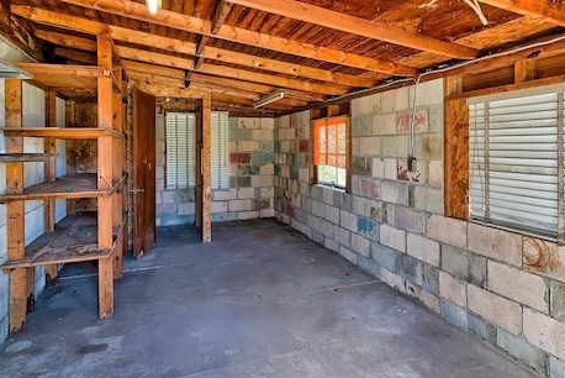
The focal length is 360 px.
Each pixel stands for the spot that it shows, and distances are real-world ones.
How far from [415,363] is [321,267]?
2180 mm

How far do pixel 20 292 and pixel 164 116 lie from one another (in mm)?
4464

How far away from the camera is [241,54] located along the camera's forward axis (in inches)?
138

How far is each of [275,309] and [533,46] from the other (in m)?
3.03

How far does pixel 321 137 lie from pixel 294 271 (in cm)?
223

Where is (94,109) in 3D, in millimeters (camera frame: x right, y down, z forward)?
(-2846, -1236, 5686)

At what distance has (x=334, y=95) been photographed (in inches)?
198

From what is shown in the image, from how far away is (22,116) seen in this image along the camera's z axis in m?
3.31

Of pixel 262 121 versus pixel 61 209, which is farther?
pixel 262 121

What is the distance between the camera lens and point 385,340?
2921mm

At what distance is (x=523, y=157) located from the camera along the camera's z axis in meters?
2.47

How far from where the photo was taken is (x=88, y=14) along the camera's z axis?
9.46 ft

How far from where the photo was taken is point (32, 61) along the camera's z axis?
3.39m

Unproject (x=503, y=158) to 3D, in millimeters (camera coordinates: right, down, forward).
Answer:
(1707, -234, 2619)

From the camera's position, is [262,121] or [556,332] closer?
[556,332]

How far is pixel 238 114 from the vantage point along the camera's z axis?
7.41 m

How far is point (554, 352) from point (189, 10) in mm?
3385

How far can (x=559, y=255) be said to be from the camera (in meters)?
2.25

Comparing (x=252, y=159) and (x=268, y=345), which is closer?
(x=268, y=345)

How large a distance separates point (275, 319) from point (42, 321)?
2.01 meters

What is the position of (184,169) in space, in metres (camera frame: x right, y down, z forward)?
(-1.89, -0.40, 7.23)

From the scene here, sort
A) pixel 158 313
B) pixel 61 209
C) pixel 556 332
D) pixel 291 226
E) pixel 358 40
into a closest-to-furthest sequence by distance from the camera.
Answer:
pixel 556 332 < pixel 358 40 < pixel 158 313 < pixel 61 209 < pixel 291 226

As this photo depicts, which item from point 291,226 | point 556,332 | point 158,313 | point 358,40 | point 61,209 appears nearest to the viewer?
point 556,332
